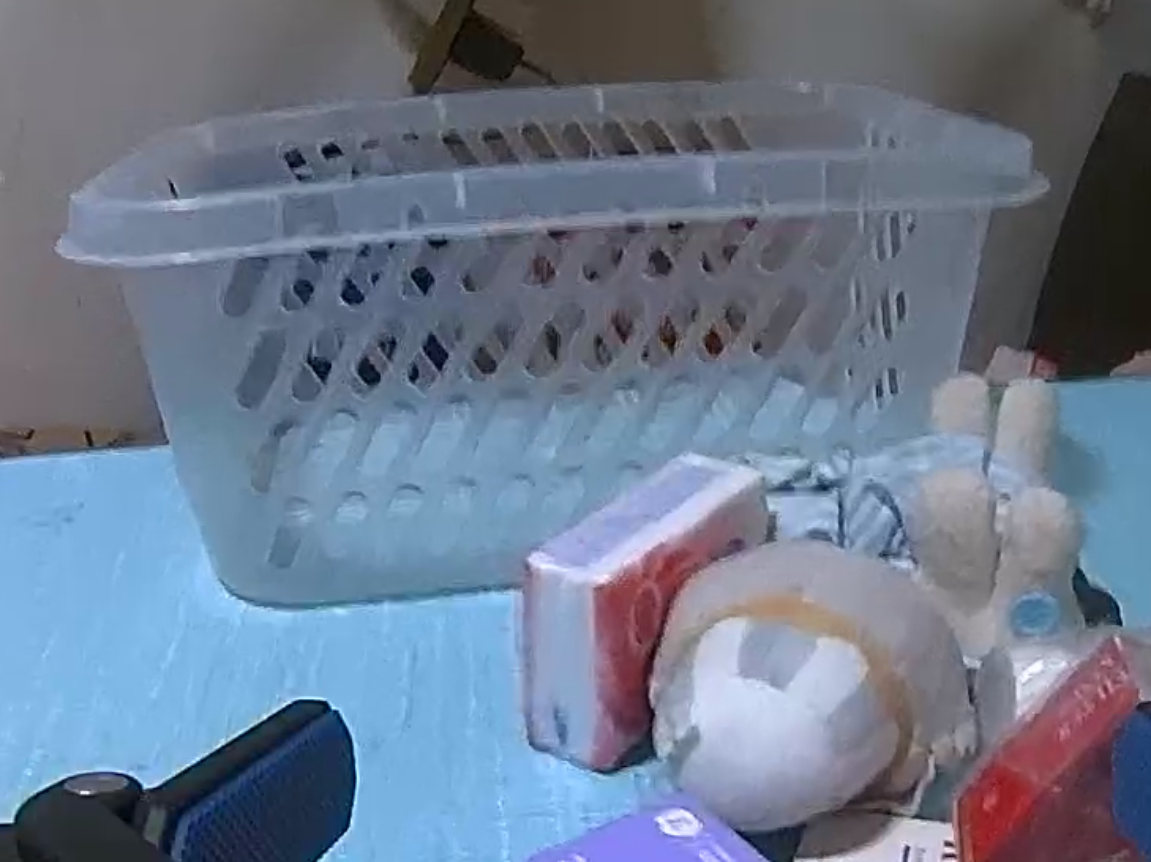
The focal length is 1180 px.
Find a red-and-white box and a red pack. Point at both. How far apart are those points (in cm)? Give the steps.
Red-and-white box: pixel (630, 605), depth: about 25.9 cm
Red pack: pixel (1049, 810), depth: about 19.3 cm
Gap across the image: about 8.3 cm
Depth gap = 25.9 - 19.3 = 6.6 cm
Total distance = sqrt(gap across the image^2 + depth gap^2) = sqrt(8.3^2 + 6.6^2) = 10.6 cm
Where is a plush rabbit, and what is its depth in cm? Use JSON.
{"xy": [970, 510], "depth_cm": 28.1}
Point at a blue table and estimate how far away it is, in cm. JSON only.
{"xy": [70, 652], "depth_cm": 31.2}
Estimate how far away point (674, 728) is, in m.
0.22
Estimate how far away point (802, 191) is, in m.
0.32
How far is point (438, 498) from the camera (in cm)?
33.7
